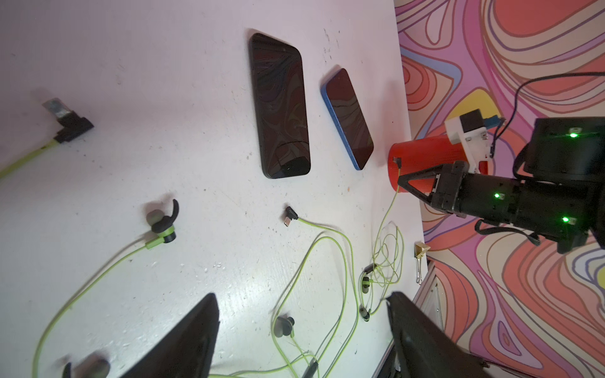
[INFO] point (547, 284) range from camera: 0.481 m
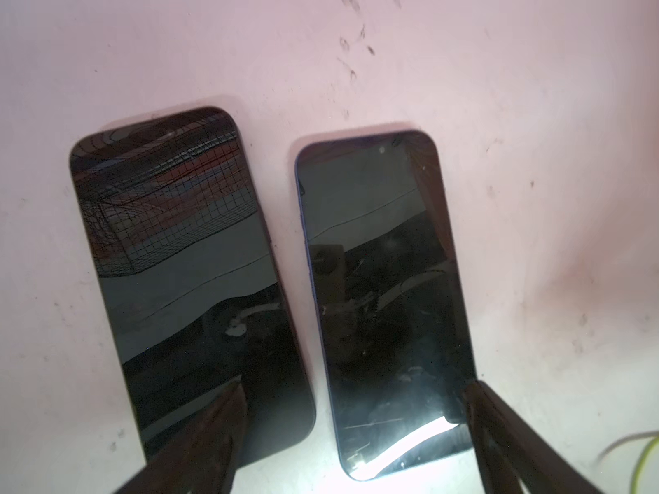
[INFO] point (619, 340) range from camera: 0.139 m
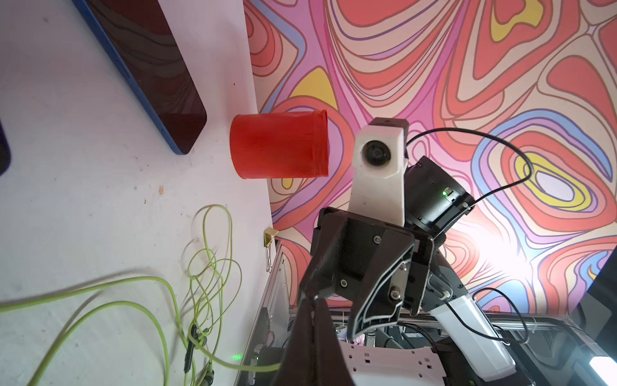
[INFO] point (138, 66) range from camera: 0.171 m
